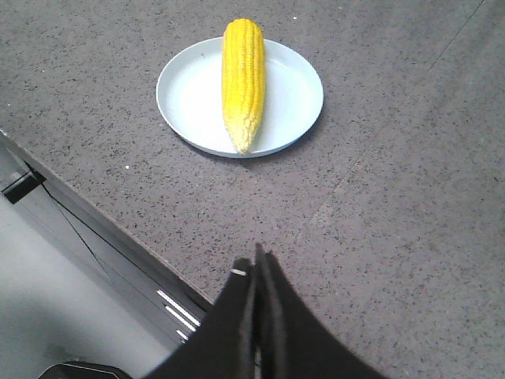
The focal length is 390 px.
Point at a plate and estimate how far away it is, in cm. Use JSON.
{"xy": [288, 90], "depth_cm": 45.5}
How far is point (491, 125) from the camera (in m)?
0.442
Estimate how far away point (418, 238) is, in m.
0.358
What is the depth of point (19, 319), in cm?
103.6
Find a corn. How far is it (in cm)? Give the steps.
Location: (243, 79)
Edges: (222, 86), (265, 86)
Size in the image = 265 − 222 = 43 px
Actual size ≈ 4.5 cm
Distance from the camera = focal length × actual size ÷ size in the image = 390 × 4.5 ÷ 43 = 40.8 cm
